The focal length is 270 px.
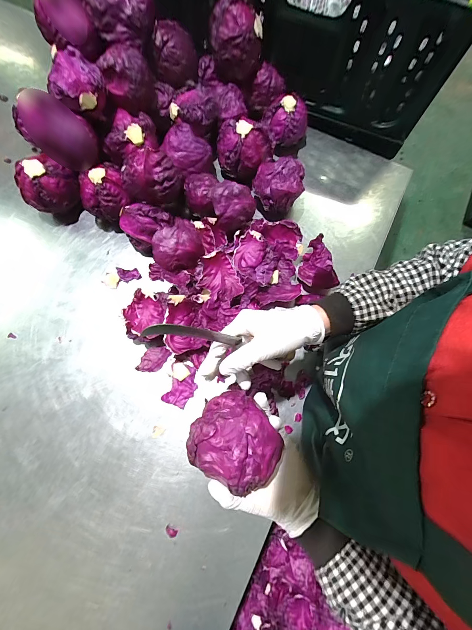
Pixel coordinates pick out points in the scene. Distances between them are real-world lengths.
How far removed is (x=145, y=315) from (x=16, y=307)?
0.262 metres

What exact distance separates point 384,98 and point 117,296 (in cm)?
70.0

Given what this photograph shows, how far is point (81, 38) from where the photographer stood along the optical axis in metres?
0.498

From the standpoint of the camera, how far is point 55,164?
1.681 feet

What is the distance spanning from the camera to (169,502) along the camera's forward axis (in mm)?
452

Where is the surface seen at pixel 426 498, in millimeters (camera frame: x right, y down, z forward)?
(124, 119, 176)

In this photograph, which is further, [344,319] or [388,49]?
[388,49]

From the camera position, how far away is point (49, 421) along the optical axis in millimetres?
483

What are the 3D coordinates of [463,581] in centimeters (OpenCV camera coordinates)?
(12.5, 14.6, 14.9)

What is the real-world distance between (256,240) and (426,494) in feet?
1.497

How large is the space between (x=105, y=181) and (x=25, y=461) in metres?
0.513

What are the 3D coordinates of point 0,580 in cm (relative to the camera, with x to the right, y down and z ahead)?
(-36.3, 40.9, 42.1)

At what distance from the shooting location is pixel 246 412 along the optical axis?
0.304m

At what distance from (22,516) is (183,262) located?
498 millimetres

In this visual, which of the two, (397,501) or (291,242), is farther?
(291,242)

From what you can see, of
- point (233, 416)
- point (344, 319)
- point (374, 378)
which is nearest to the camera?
point (374, 378)

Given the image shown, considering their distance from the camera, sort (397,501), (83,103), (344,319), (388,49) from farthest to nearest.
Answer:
(388,49)
(83,103)
(344,319)
(397,501)

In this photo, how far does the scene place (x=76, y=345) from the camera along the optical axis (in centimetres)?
52.0

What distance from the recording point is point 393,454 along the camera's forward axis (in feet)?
0.672

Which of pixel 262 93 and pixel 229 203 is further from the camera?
pixel 262 93

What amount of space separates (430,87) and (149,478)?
903 mm

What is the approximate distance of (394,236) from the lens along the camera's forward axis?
1.424 metres

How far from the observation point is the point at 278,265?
1.846ft
